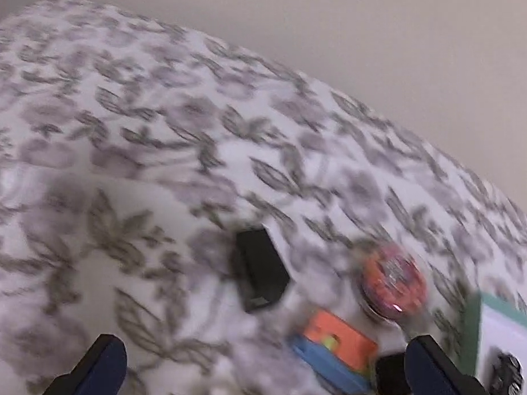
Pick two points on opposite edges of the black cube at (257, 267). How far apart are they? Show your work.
Actual span: about 3.1 cm
Opposite edges: (240, 272), (282, 261)
Span in pixels = sqrt((282 - 240)^2 + (272 - 261)^2) = 43 px
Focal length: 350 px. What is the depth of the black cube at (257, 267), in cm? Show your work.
Distance from the camera = focal length * actual span / span in pixels = 350 * 3.1 / 43 = 25.2 cm
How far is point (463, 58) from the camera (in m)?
0.376
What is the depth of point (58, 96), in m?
0.345
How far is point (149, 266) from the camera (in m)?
0.266
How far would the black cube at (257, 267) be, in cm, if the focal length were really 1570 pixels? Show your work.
Distance from the camera = focal length * actual span / span in pixels = 1570 * 3.1 / 43 = 113.2 cm
